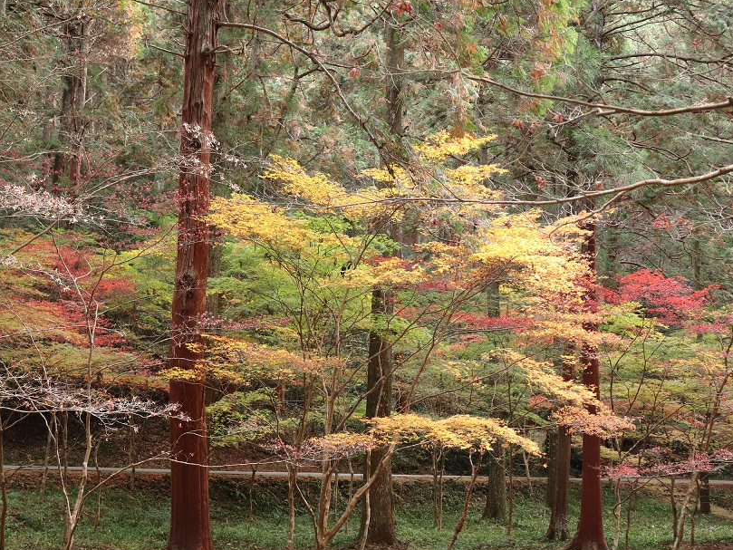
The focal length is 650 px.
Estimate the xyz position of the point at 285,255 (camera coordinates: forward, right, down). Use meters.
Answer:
(8.87, -1.09, -0.26)

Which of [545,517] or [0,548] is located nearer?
[0,548]

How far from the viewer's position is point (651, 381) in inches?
557

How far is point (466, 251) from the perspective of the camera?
29.7 feet

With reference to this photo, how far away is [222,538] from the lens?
11.8 m

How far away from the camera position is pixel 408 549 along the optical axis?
12007 millimetres

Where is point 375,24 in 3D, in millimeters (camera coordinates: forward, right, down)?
(12898, 180, -4938)

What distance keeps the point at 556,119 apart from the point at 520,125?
247 centimetres

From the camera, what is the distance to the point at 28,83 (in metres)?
9.20

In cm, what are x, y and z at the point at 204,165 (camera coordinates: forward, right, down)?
(771, -190, -129)

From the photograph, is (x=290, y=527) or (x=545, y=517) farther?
(x=545, y=517)

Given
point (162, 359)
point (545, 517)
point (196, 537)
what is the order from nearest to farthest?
point (196, 537) < point (162, 359) < point (545, 517)

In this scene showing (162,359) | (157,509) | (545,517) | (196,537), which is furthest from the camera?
(545,517)

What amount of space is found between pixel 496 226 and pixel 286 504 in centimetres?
1017

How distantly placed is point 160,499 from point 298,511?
3.29 metres

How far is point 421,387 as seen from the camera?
1554cm

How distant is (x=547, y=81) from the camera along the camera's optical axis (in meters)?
8.47

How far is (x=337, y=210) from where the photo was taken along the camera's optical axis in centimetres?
909

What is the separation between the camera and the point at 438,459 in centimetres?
1954

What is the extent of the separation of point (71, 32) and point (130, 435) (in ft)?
30.6

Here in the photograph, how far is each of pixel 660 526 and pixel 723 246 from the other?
872cm

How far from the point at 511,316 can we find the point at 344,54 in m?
6.56

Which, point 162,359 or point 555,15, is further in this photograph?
point 162,359
